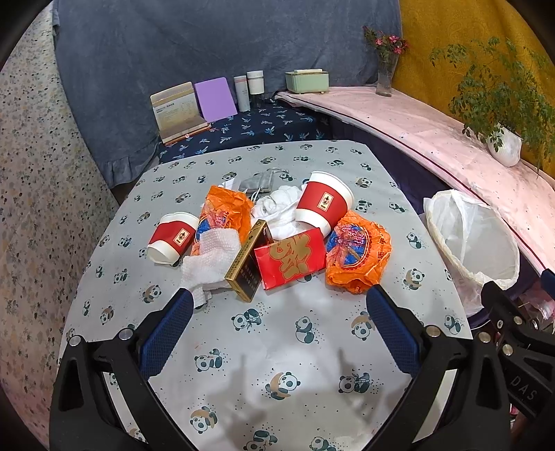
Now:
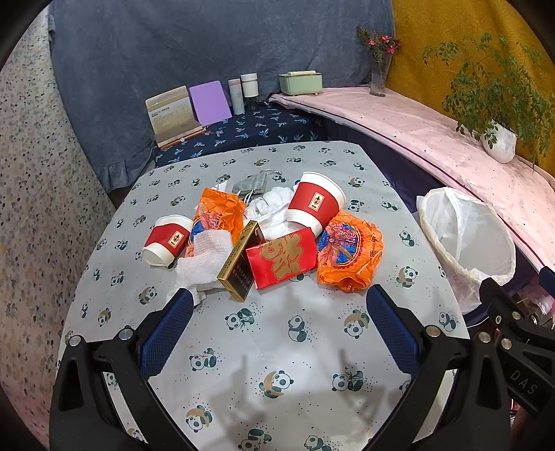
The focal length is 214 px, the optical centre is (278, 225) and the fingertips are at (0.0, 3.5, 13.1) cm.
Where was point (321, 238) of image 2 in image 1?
[329, 238]
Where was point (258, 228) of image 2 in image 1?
[267, 227]
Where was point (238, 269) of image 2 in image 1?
[246, 269]
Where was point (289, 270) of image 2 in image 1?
[297, 271]
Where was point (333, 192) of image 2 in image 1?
[342, 192]
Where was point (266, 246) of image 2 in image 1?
[275, 246]
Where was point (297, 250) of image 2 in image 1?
[305, 251]
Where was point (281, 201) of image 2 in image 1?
[289, 200]
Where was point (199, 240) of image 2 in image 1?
[206, 239]
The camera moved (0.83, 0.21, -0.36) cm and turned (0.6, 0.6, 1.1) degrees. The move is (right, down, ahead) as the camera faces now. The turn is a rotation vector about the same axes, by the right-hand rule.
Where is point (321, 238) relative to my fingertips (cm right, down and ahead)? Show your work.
In image 1: (329, 238)
Lens distortion: small
With the camera's turn undone = (329, 238) rotated by (-0.6, -0.6, -1.1) degrees = (327, 239)
Shift in x = 327 - 321 = 6 px, too small to triangulate
Estimated depth ≈ 29.2 cm
Right of the camera = (x - centre x) * depth / focal length = (321 - 278) * 29.2 / 214 = 5.9 cm
Down from the camera = (y - centre y) * depth / focal length = (238 - 225) * 29.2 / 214 = 1.8 cm
Offset = (right, down, depth) - fingertips = (5.9, 1.8, 29.2) - (0.0, 3.5, 13.1) = (5.9, -1.7, 16.1) cm
Between the fingers? no
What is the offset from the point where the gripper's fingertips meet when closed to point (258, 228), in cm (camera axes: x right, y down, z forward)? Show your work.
In image 1: (267, 227)
Lens distortion: small
With the camera's turn undone = (267, 227) rotated by (-0.6, -0.6, -1.1) degrees = (265, 229)
Shift in x = 265 - 258 = 7 px, too small to triangulate
Estimated depth ≈ 28.5 cm
Right of the camera = (x - centre x) * depth / focal length = (258 - 278) * 28.5 / 214 = -2.7 cm
Down from the camera = (y - centre y) * depth / focal length = (228 - 225) * 28.5 / 214 = 0.4 cm
Offset = (right, down, depth) - fingertips = (-2.7, 0.4, 28.5) - (0.0, 3.5, 13.1) = (-2.7, -3.1, 15.4) cm
Between the fingers? no
